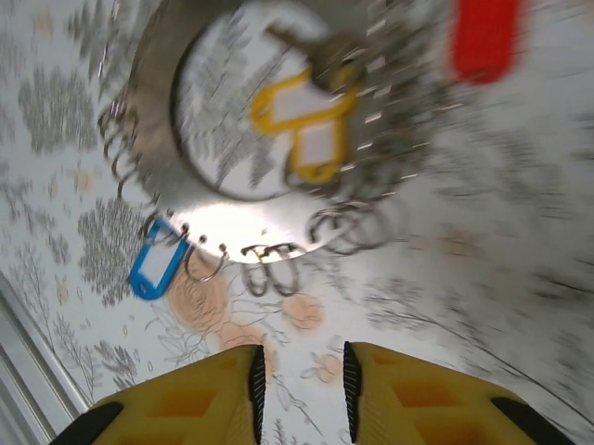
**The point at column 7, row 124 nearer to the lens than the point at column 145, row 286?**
no

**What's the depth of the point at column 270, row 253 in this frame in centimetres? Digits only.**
16.1

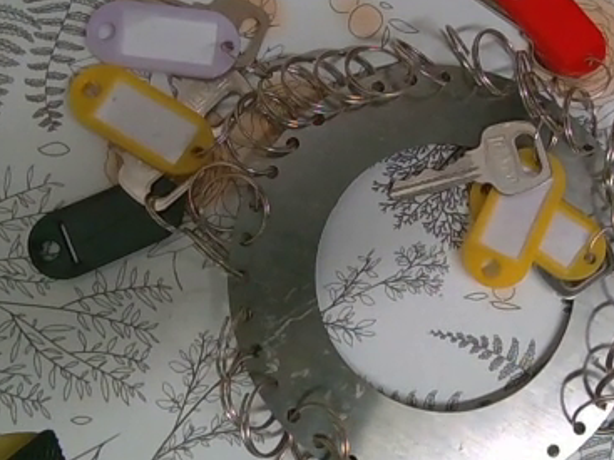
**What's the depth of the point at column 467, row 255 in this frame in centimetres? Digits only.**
21.0

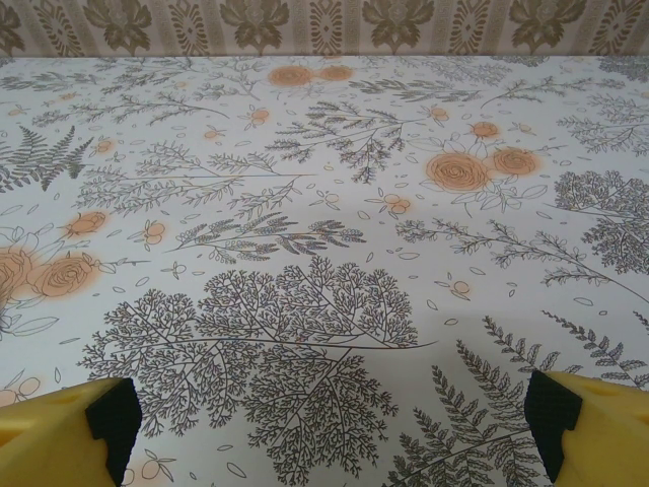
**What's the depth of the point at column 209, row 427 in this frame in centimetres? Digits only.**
16.1

